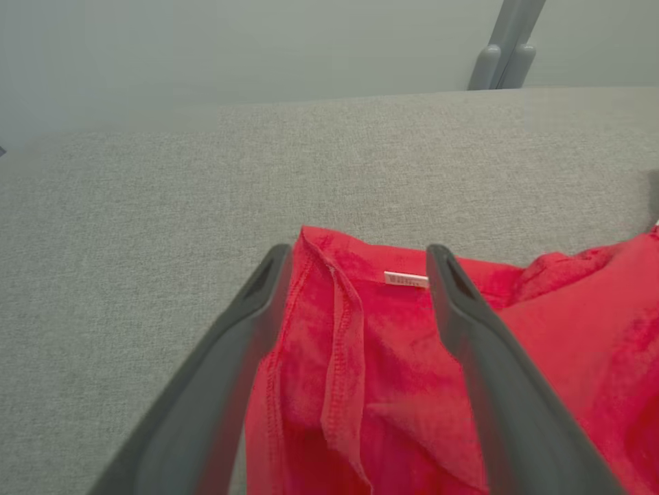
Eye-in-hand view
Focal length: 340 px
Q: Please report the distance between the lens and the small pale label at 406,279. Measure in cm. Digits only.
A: 20.2
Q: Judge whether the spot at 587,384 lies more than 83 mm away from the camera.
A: Yes.
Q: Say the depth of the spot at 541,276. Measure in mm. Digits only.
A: 194
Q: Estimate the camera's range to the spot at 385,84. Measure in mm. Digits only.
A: 618
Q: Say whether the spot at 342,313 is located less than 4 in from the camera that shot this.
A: No.
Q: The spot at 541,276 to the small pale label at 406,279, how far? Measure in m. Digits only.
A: 0.080
